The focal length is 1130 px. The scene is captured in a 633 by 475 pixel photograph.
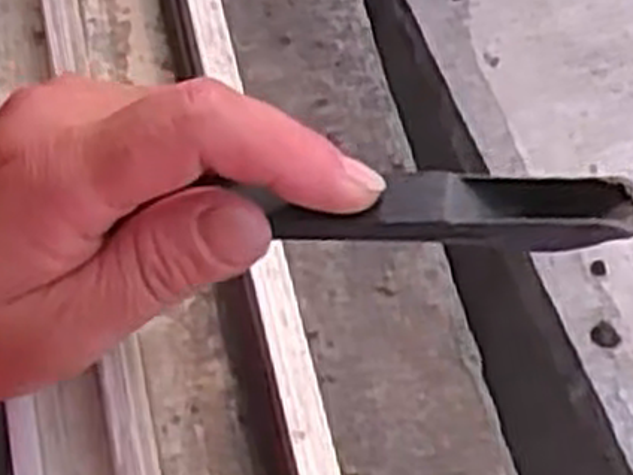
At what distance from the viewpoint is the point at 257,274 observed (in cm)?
29.9

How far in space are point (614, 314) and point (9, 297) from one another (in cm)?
220.0

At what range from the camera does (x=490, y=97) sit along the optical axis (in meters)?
2.547

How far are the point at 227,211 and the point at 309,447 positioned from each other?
3.14 inches

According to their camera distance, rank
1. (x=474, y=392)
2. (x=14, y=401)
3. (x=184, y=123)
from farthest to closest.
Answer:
1. (x=474, y=392)
2. (x=14, y=401)
3. (x=184, y=123)

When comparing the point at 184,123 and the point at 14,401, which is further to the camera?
the point at 14,401

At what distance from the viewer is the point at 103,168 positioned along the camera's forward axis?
0.226 m

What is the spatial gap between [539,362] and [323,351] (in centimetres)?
211.4

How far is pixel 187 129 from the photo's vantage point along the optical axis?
22.4cm

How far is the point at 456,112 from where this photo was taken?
2.366m

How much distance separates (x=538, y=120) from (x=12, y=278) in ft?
7.677

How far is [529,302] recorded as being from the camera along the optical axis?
2371mm

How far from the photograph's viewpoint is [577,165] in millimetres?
2433

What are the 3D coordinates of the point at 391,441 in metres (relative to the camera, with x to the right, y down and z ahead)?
(0.020, 0.056, 0.325)

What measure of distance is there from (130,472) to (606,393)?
6.965 feet

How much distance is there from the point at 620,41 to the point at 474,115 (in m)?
0.363

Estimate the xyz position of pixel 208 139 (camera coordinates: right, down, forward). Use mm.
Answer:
(-22, -20, 226)

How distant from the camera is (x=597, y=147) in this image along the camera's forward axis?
8.031ft

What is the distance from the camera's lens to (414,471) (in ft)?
1.060

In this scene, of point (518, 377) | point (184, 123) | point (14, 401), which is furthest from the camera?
point (518, 377)

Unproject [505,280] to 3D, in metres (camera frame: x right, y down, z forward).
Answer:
(0.374, 0.082, 2.371)

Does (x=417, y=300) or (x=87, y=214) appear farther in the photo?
(x=417, y=300)
